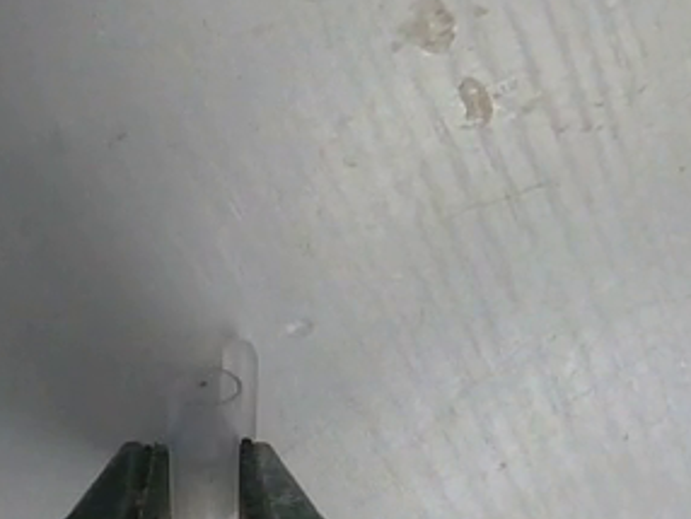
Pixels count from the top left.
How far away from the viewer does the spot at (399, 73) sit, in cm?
13.2 cm from the camera.

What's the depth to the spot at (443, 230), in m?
Somewhere near 0.143 m.

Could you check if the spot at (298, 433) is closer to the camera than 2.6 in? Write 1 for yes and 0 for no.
0

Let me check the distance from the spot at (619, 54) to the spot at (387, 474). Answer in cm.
They're about 7.4 cm apart.

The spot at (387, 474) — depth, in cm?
16.0 cm or so.

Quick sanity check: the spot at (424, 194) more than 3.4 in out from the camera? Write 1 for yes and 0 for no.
1

